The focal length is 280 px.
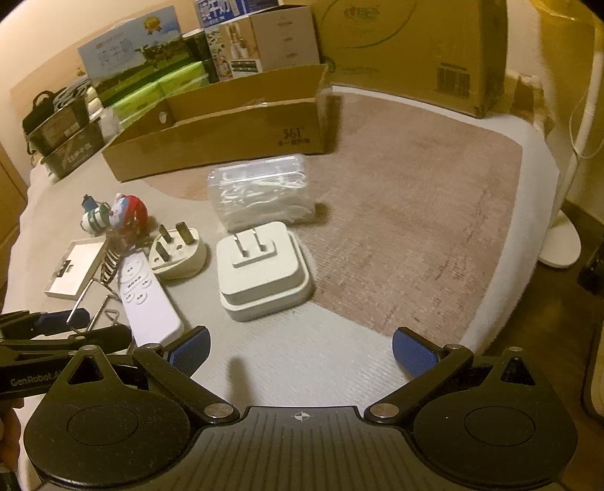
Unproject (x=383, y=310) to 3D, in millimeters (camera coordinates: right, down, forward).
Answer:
(53, 32, 178)

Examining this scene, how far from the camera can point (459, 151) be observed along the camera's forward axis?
282 mm

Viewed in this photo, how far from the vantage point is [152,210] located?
1.001 ft

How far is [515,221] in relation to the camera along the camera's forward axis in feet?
0.691

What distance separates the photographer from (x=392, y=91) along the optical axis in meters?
0.412

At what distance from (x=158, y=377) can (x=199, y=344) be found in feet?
0.154

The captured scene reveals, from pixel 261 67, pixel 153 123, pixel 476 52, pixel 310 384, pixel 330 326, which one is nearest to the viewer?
pixel 310 384

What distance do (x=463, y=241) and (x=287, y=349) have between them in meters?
0.159

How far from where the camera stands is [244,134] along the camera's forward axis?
30.0 centimetres

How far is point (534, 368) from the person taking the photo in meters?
0.060

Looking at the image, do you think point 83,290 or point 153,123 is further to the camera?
point 153,123

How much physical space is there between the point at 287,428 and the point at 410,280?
159 millimetres

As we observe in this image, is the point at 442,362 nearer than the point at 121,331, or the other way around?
the point at 442,362

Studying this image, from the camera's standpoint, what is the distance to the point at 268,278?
17.9 cm

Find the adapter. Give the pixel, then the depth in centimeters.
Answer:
(264, 270), 18.4 centimeters

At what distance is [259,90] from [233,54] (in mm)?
113

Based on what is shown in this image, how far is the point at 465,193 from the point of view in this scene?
0.234 m

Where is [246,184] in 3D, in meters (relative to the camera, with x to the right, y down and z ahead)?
(-0.046, -0.064, 0.224)
